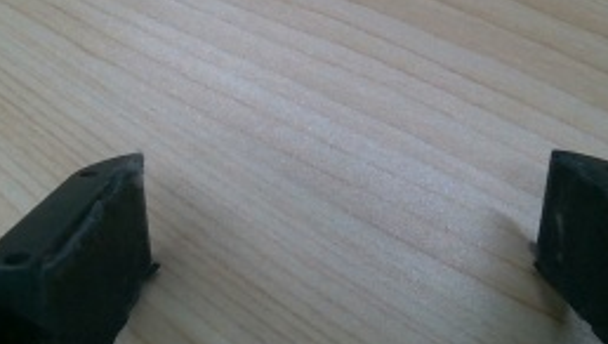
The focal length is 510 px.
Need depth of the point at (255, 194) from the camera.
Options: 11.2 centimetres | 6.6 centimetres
11.2 centimetres
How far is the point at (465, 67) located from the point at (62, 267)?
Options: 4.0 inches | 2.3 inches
4.0 inches
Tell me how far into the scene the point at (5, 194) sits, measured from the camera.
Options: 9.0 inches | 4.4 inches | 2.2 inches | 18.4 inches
4.4 inches
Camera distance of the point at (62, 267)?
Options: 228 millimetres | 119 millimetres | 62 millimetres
62 millimetres
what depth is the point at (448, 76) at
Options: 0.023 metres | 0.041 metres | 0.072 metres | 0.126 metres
0.126 metres
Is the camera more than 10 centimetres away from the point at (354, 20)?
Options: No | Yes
Yes
